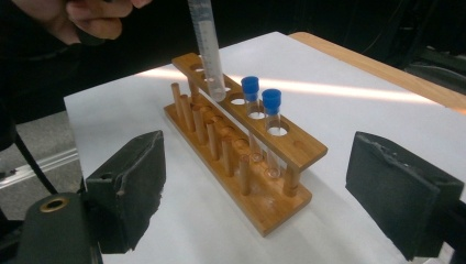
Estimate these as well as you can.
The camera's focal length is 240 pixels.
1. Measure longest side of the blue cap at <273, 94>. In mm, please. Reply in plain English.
The span of the blue cap at <273, 94> along its longest direction is 21 millimeters.
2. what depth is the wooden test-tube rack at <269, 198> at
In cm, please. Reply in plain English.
In camera coordinates, the wooden test-tube rack at <269, 198> has a depth of 24.9 centimeters.
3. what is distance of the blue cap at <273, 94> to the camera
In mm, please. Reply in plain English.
The blue cap at <273, 94> has a depth from the camera of 202 millimeters.
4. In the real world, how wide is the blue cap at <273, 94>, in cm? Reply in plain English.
Width-wise, the blue cap at <273, 94> comes in at 1.5 centimeters.
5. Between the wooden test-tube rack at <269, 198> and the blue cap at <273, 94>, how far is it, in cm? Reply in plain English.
The segment joining the blue cap at <273, 94> and the wooden test-tube rack at <269, 198> has a length of 11.2 centimeters.
